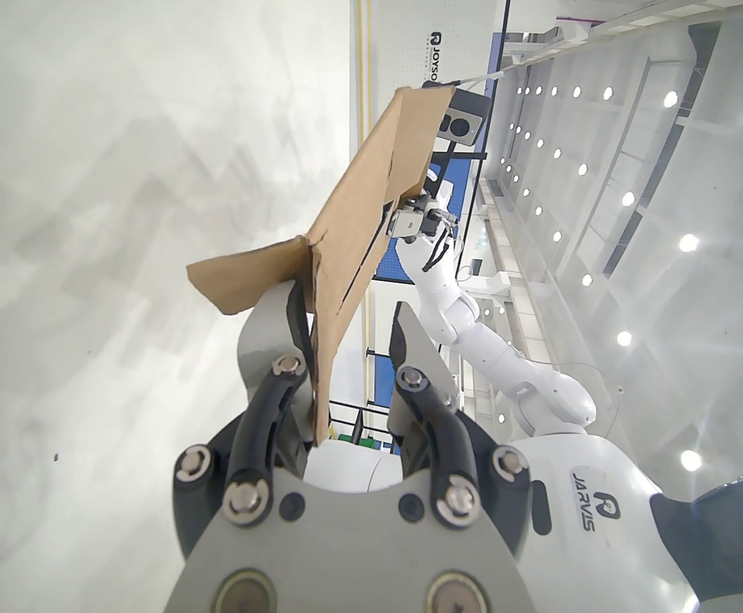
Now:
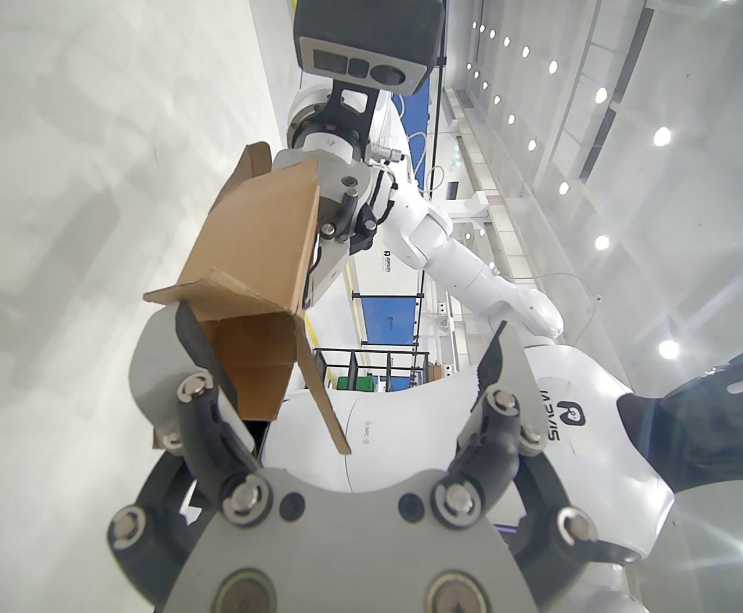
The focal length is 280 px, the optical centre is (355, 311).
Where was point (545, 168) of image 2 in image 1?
[569, 259]
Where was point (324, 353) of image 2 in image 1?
[331, 405]
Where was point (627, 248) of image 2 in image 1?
[650, 347]
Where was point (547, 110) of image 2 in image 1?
[574, 207]
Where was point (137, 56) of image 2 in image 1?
[270, 129]
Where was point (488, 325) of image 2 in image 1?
[516, 407]
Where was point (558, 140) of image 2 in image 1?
[583, 234]
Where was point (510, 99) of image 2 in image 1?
[538, 193]
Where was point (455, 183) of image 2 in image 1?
[479, 261]
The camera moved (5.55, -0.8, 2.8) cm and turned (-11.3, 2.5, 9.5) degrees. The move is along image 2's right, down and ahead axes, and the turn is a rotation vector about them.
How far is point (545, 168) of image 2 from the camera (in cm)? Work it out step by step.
Match in image 1: (569, 259)
Lens distortion: too large to triangulate
Depth by eye ~ 434.5 cm
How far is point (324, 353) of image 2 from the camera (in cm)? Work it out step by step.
Match in image 1: (331, 405)
Lens distortion: small
Corrected for the turn = (331, 405) rotated by (11.3, -2.5, -9.5) degrees = (331, 351)
Disparity in x = 331 - 324 = 7 px, too small to triangulate
Depth by eye ~ 285.3 cm
